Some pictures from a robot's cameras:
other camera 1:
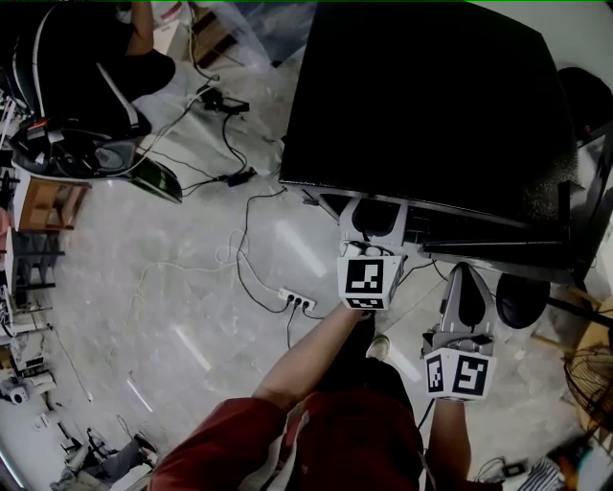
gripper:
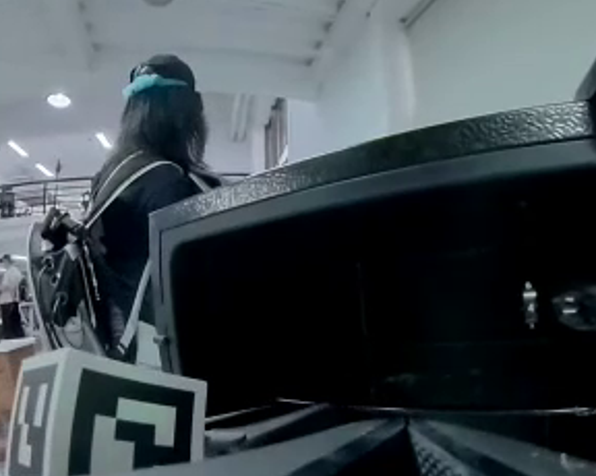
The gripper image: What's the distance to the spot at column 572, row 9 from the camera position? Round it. 0.72 m
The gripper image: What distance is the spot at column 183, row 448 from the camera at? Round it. 0.12 m
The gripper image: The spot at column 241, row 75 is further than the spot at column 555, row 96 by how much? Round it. 1.84 m
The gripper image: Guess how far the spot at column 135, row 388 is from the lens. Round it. 0.12 m
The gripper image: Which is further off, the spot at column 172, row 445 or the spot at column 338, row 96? The spot at column 338, row 96
